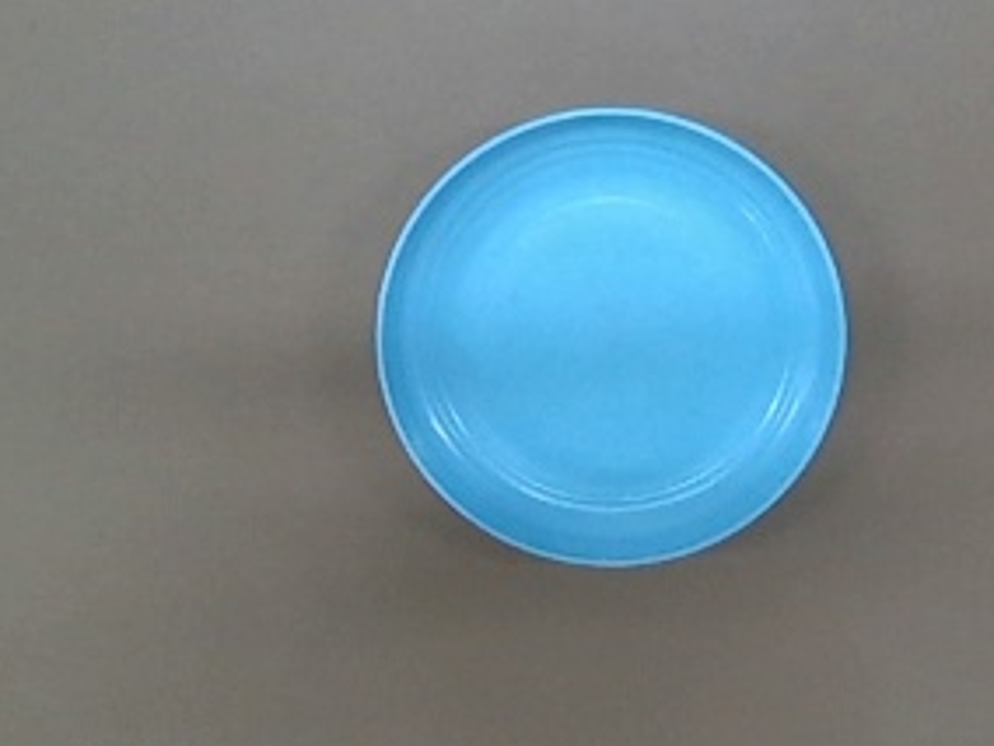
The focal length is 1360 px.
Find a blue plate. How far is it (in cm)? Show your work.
Position in the image: (610, 334)
Endpoints: (379, 337), (845, 337)
Size in pixels = 845 - 379 = 466 px
Actual size ≈ 19.7 cm
Distance = focal length × actual size / size in pixels = 1360 × 19.7 / 466 = 57.5 cm
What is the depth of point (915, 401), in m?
0.604
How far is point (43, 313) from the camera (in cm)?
58.5
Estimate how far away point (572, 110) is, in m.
0.577
